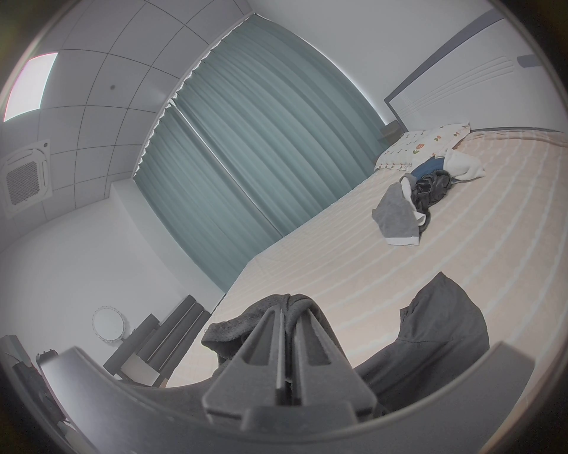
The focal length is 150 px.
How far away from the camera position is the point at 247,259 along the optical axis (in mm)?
2182

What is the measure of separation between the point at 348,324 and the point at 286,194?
1539 millimetres

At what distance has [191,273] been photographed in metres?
2.30

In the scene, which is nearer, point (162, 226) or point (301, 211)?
point (301, 211)

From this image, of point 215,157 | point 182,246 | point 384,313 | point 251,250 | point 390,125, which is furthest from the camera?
point 182,246

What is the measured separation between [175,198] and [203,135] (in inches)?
41.66

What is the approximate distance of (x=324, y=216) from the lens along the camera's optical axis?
1174 millimetres

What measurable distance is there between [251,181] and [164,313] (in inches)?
92.99

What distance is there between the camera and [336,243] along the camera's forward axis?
69.4cm

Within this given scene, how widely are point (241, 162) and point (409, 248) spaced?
1.77 m

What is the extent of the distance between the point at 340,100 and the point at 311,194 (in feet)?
3.50

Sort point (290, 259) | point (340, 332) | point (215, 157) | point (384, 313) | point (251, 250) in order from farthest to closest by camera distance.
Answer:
point (251, 250), point (215, 157), point (290, 259), point (340, 332), point (384, 313)

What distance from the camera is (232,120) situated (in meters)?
1.51

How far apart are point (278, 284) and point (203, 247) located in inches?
77.90

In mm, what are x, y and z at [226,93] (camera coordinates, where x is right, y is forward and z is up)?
(-676, 1390, 1586)

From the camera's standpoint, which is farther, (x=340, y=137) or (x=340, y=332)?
(x=340, y=137)

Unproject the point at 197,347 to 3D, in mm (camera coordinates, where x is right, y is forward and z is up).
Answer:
(-478, 652, -672)

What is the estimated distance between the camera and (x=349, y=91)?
3.907 feet

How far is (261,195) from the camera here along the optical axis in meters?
1.79

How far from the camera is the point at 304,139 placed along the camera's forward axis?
4.811 ft

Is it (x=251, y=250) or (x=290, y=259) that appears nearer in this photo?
(x=290, y=259)

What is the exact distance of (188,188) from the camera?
1.94m

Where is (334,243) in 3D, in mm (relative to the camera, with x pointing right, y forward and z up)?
(244, 706, -78)
